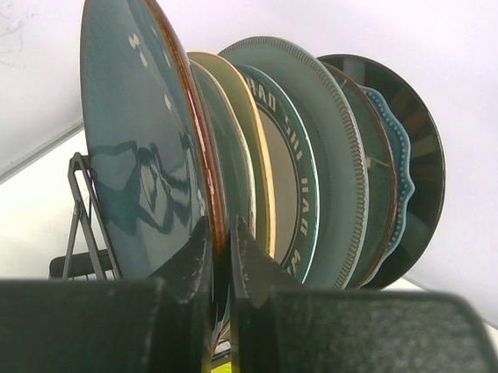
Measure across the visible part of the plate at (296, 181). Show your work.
Actual span ~ 12.5 cm
Edge pixels: (267, 76), (307, 272)
Span in the image = sqrt((307 - 267)**2 + (272 - 76)**2) = 200 px
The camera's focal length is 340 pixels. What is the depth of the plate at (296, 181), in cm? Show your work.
Depth = focal length * actual span / span in the image = 340 * 12.5 / 200 = 21.2 cm
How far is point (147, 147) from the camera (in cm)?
20.6
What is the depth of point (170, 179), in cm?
18.8
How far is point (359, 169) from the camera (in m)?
0.188
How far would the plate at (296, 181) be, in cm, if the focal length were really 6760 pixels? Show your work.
Depth = focal length * actual span / span in the image = 6760 * 12.5 / 200 = 422.5 cm
